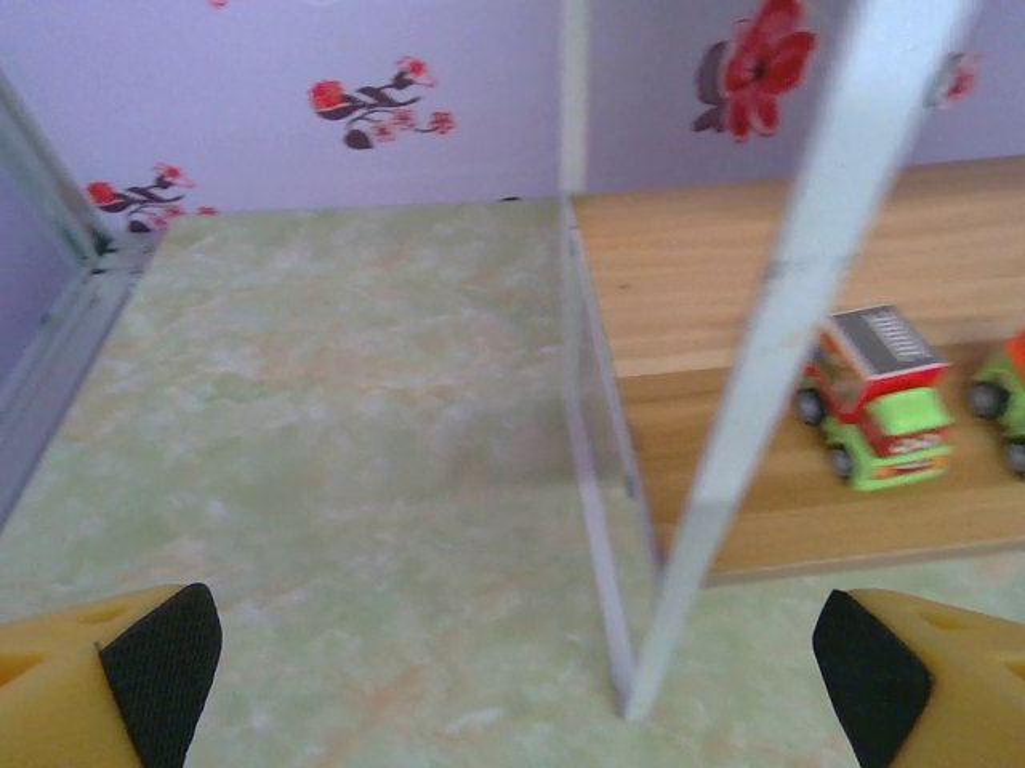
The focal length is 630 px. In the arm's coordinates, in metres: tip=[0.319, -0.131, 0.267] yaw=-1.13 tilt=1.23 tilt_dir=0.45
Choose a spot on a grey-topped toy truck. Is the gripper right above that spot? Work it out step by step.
Grey-topped toy truck: pixel (873, 408)
Where the gripper would land: below the image
Error right in the image ≈ 0.106 m
Error up in the image ≈ 0.082 m
Image right, in the arm's axes = (cos(yaw), sin(yaw)) = (cos(-1.13), sin(-1.13)) = (0.427, -0.904)
Image up, in the arm's axes = (-sin(yaw), cos(yaw)) = (0.904, 0.427)
Move = error right × image right + error up × image up = 0.106 × (0.427, -0.904) + 0.082 × (0.904, 0.427) = (0.119, -0.061) m
Goal = tip + move = (0.319, -0.131) + (0.119, -0.061) = (0.438, -0.192) m
Length of the move = √(0.119² + (-0.061)²) = 0.134 m
Lined up (within 0.02 m)? 0.134 ≥ 0.02, so no
